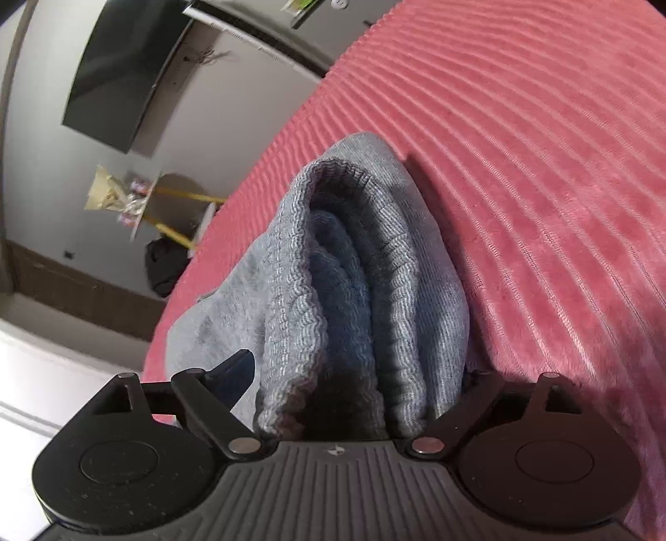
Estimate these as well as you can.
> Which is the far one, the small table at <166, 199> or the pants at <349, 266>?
the small table
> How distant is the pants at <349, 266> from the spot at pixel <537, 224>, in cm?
about 7.9 cm
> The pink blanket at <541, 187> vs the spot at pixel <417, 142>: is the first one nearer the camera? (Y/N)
Y
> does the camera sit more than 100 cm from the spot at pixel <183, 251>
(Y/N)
Y
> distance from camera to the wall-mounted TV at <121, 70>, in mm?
about 1018 mm
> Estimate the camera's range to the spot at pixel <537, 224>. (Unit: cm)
about 10.8 cm
